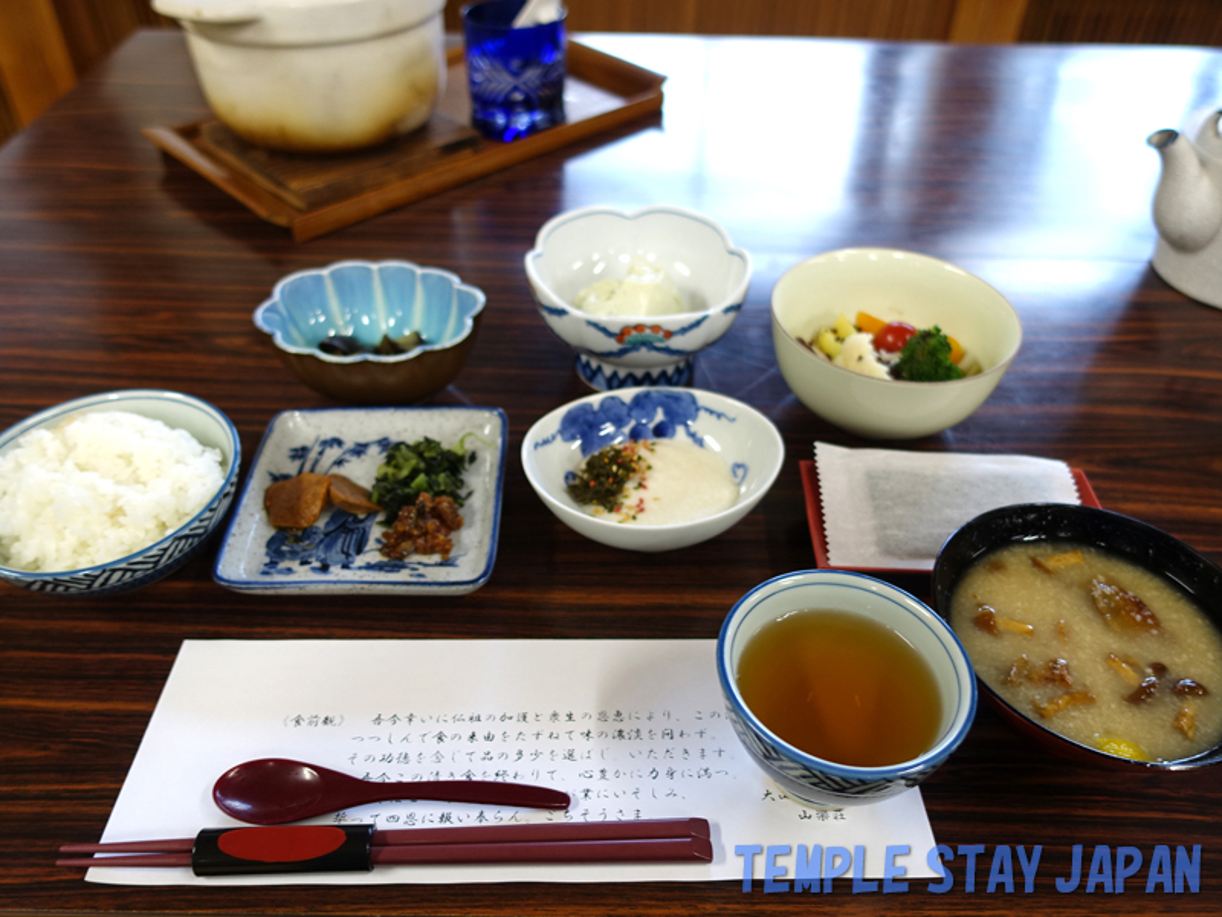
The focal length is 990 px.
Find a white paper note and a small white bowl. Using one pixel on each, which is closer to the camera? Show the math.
White paper note: at (486, 732), depth ~ 35.9 cm
Small white bowl: at (651, 422), depth ~ 45.9 cm
Comparison: 35.9 < 45.9
Closer to the camera: white paper note
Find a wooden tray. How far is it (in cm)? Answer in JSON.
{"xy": [408, 156], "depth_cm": 65.9}
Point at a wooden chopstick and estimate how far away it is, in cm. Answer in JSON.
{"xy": [413, 845], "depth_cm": 32.4}
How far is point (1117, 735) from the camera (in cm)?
33.9
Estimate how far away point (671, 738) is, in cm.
35.9
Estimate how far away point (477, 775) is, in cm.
34.6
